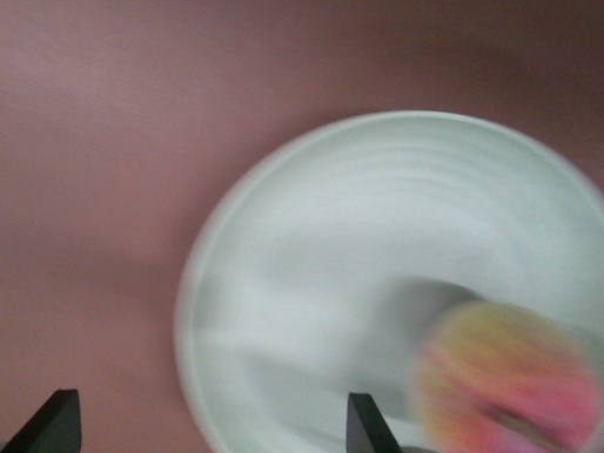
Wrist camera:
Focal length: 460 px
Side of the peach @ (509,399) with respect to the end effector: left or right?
right

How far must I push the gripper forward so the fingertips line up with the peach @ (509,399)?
19 mm

